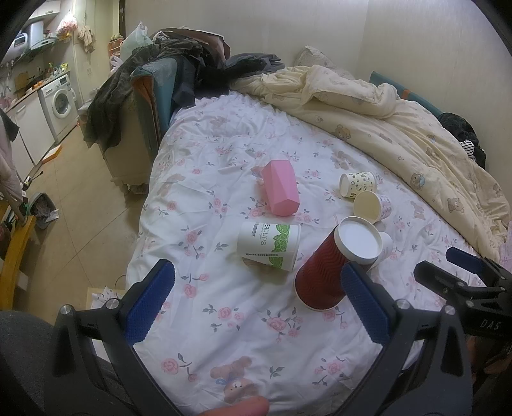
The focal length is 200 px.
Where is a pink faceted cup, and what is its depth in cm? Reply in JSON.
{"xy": [281, 189], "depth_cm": 33.8}
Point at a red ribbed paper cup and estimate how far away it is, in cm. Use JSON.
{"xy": [323, 272], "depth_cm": 20.8}
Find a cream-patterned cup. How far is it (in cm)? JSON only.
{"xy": [357, 184], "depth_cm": 38.2}
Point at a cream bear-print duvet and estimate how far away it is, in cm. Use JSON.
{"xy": [400, 128], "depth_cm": 60.0}
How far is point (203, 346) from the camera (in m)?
0.183
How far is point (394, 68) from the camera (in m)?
1.006
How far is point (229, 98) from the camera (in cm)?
73.7
